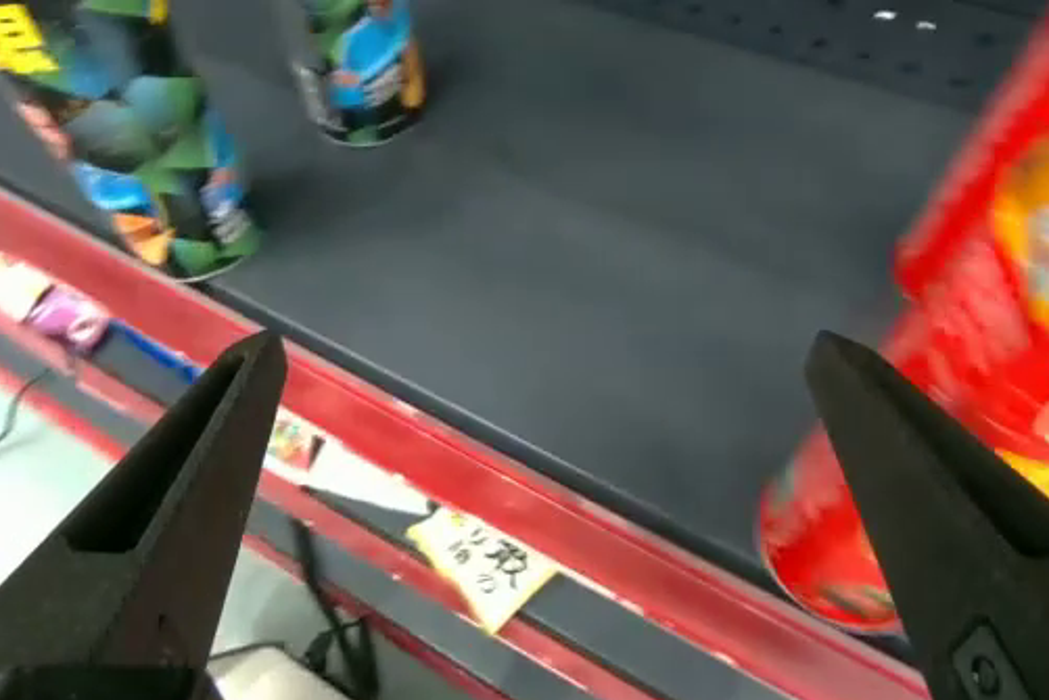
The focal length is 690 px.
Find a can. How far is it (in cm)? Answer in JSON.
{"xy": [120, 113], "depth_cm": 25.0}
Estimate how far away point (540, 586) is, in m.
0.65
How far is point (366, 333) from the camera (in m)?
0.32
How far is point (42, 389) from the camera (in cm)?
133.3
